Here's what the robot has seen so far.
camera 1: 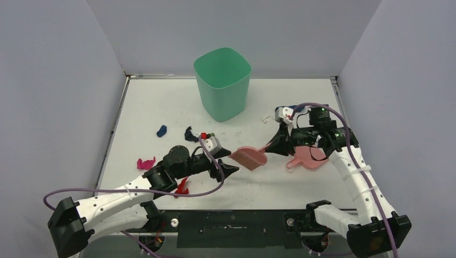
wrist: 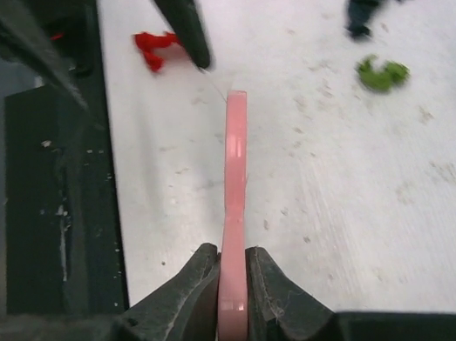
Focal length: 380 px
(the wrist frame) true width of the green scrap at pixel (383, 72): 34 mm
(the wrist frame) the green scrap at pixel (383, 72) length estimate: 55 mm
